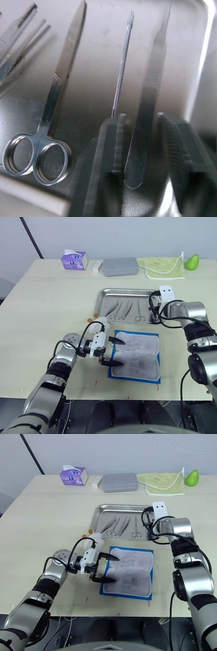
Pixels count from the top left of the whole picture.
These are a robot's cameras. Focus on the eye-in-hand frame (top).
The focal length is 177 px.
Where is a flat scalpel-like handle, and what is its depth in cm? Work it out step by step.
Location: (149, 103)
Edge pixels: (131, 189), (159, 29)
Apparent size = √((159 - 131)² + (189 - 29)²) = 162 px
True size ≈ 10.5 cm
Depth = focal length × true size / apparent size = 177 × 10.5 / 162 = 11.5 cm
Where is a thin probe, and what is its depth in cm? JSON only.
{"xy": [121, 67], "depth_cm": 12.1}
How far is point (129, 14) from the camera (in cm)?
13.1
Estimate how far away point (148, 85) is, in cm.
11.4
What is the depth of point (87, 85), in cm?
12.0
